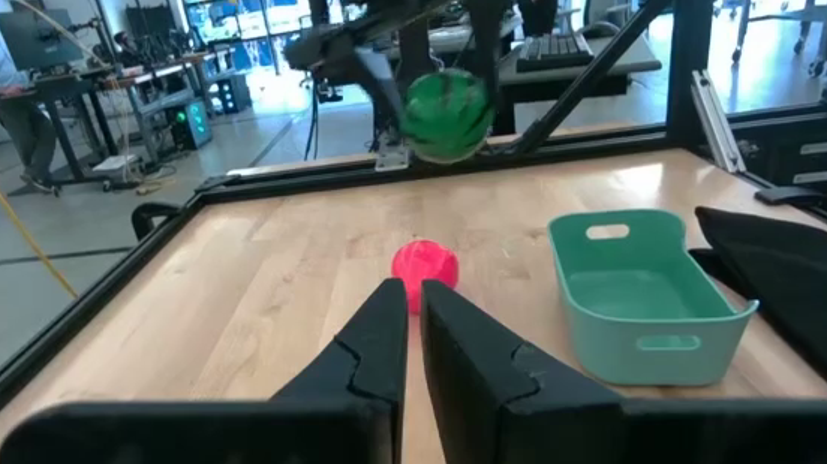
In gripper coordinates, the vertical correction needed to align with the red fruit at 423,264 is 122 mm down.
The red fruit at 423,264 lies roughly 309 mm from the fingertips.
